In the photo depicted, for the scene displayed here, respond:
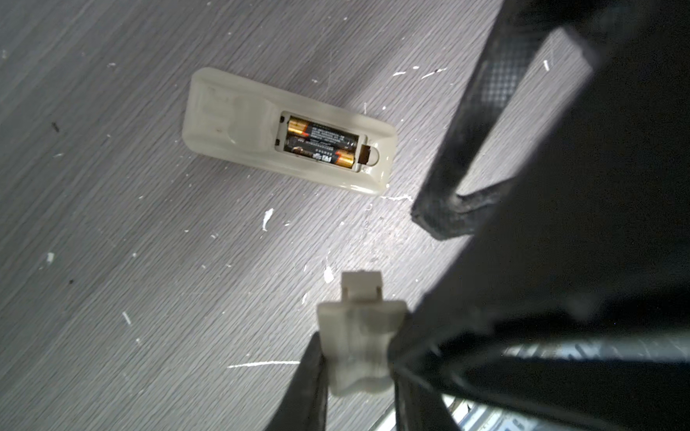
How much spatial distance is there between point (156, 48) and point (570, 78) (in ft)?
1.002

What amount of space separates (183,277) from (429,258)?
0.600ft

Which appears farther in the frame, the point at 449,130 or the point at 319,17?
the point at 319,17

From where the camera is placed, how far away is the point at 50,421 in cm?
19.9

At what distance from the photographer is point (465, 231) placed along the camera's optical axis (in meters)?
0.088

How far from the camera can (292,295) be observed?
204 millimetres

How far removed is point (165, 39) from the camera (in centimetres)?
16.4

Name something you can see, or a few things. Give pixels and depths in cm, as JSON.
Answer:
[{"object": "remote control", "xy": [234, 125], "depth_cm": 15.7}, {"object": "pale battery cover", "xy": [357, 332], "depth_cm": 7.1}]

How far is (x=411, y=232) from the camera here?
0.207m

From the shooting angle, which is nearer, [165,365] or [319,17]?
[319,17]

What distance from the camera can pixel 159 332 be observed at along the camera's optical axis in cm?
19.7

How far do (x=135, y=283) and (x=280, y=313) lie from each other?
9.8 cm

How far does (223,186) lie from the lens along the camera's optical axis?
0.605ft

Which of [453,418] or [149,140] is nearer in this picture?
[453,418]

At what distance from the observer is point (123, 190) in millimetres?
178

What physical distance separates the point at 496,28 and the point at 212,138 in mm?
153

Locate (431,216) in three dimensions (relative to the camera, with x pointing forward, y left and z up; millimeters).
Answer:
(87, -30, 0)

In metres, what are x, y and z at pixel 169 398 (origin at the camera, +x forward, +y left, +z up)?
(0.207, 0.127, -0.124)
